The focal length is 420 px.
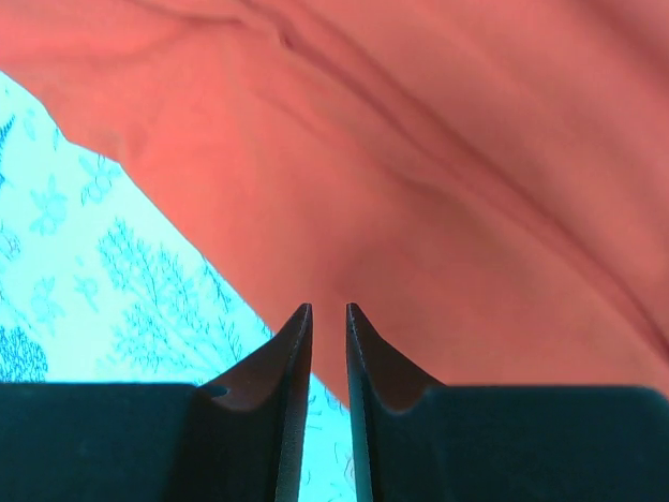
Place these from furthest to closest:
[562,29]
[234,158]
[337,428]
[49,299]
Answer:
[49,299] → [337,428] → [234,158] → [562,29]

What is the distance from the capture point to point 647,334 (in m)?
0.152

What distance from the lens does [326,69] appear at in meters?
0.153

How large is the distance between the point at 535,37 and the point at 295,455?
14.6cm

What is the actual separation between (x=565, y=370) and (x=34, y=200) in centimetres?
26.4

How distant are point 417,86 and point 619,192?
7.9 centimetres

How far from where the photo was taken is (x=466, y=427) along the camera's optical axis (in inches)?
1.25

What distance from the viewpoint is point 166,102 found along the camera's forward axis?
0.170m

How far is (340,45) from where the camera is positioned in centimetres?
15.4

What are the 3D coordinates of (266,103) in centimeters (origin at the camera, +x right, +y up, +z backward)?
(-2.6, 5.7, -16.2)

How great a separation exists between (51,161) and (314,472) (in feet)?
0.673

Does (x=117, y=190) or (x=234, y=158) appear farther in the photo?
(x=117, y=190)

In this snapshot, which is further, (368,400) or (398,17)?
(398,17)

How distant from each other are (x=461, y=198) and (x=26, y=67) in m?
0.207

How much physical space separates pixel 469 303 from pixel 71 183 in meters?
0.198

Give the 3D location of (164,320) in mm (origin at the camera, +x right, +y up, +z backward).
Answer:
(-87, -35, -214)

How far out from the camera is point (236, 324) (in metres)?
0.202

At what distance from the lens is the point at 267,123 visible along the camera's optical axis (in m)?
0.164

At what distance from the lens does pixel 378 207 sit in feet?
0.552

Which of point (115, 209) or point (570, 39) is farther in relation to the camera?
point (115, 209)

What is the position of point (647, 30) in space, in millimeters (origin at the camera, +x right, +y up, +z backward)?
(97, 68, -131)

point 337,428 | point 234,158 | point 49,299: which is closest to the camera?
point 234,158

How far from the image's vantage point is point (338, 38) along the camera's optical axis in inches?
6.02
